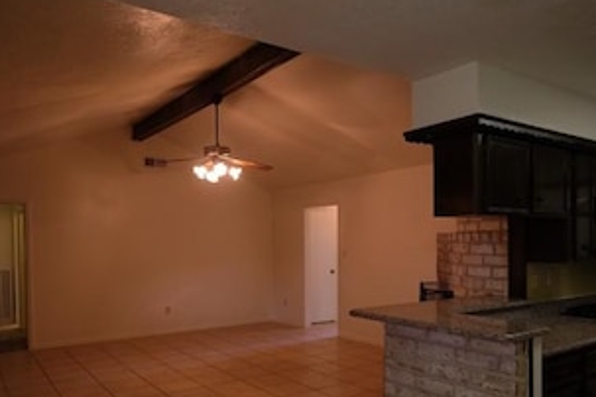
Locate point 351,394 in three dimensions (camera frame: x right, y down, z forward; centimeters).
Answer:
(51, 184, 439)

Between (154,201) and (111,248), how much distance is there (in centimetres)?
93

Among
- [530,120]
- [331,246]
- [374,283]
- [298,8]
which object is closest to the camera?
[298,8]

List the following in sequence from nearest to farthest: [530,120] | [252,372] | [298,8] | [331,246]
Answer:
[298,8], [530,120], [252,372], [331,246]

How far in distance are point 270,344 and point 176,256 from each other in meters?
2.16

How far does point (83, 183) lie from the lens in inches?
280

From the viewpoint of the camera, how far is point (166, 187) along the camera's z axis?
305 inches

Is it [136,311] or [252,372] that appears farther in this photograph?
[136,311]

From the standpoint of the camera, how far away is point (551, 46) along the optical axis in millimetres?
2501

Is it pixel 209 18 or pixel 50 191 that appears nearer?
pixel 209 18

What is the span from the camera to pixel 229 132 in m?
6.79

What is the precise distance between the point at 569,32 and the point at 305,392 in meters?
3.62

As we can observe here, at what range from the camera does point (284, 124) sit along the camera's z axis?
6.05 meters

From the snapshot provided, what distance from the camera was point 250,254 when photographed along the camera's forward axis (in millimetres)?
8458

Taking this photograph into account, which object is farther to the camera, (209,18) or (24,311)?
(24,311)

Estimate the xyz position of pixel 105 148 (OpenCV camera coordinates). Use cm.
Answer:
(-265, -64, 729)

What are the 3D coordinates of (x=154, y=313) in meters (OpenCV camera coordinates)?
(-2.13, 1.77, 7.47)

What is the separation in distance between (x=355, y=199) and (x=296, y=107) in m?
2.03

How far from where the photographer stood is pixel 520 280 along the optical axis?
124 inches

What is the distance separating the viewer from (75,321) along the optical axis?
22.7 feet

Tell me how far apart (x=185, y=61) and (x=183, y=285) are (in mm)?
4499

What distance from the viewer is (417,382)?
2.53 meters

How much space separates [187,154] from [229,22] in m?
5.55
